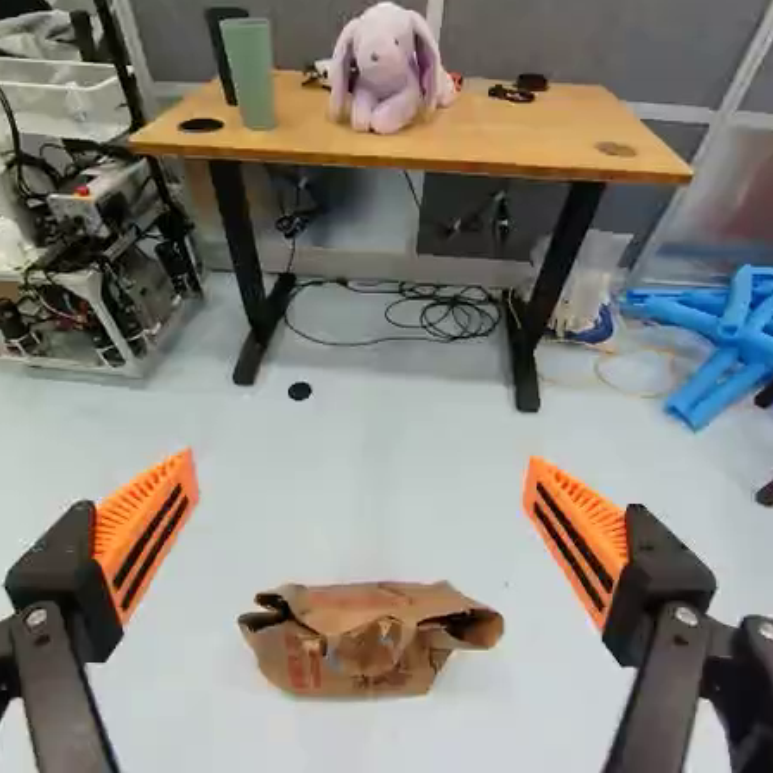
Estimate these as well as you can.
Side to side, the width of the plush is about 235 millimeters.
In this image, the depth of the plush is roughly 770 millimeters.
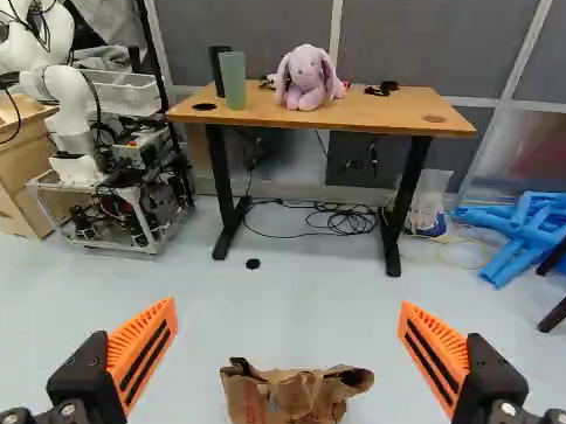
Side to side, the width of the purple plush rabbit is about 241 millimeters.
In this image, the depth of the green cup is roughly 959 millimeters.
